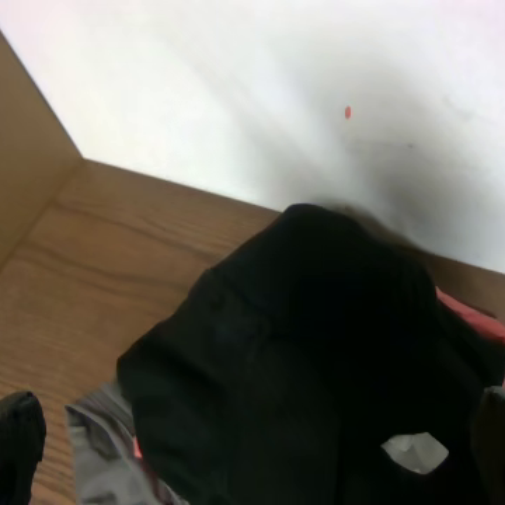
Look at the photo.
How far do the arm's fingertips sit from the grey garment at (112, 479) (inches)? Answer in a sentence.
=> The straight-line distance between the gripper tips and the grey garment at (112, 479) is 10.3 inches.
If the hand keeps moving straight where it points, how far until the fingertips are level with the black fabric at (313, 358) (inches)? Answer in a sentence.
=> The remaining forward travel before the fingers are even with the black fabric at (313, 358) is 6.2 inches.
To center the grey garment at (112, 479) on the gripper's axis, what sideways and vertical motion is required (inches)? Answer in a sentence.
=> In the tool frame, pointing the fingers straight at the grey garment at (112, 479) calls for a shift of 3.9 inches left and 7.9 inches down.
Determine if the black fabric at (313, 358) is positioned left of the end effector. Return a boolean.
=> false
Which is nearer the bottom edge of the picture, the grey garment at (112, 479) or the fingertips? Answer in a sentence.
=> The grey garment at (112, 479) is closer to the bottom edge than the fingertips.
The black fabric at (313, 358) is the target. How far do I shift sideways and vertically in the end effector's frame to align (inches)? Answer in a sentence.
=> In the gripper's frame, pointing the fingers straight at the black fabric at (313, 358) calls for a shift of 1.4 inches right and 4.5 inches down.
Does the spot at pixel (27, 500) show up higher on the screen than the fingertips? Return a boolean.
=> False.
